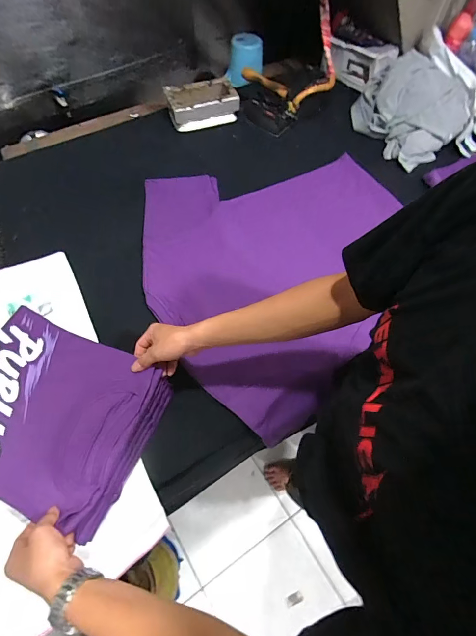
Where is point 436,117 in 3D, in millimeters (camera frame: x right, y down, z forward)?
(580, -586, 985)

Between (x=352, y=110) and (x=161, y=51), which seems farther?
(x=161, y=51)

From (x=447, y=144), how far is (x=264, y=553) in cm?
149.0

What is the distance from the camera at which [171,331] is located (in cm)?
57.1

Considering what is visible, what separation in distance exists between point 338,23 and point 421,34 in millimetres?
258

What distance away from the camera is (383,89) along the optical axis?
1029 mm

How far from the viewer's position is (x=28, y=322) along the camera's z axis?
639 mm

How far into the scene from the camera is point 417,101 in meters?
0.966

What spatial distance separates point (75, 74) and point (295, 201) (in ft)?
3.238

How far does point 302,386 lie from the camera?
0.684 metres

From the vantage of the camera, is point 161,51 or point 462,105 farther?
point 161,51

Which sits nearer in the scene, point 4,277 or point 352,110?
point 4,277

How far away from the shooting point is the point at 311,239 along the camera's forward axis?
944 millimetres

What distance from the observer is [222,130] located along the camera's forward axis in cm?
111.2

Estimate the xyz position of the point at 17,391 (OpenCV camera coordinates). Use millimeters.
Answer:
(-370, 124, 572)

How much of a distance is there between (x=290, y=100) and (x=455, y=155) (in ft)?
1.740

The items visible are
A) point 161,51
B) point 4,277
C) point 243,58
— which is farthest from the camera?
point 161,51

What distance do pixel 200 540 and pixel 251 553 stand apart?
0.630 feet

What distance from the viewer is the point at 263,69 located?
4.097ft

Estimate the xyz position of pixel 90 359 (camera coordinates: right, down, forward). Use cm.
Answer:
(-26.7, 7.5, 61.4)

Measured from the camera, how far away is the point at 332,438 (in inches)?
25.33

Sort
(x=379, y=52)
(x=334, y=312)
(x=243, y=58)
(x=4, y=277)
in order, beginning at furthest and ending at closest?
(x=243, y=58), (x=379, y=52), (x=4, y=277), (x=334, y=312)

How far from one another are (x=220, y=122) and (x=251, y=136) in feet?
0.359
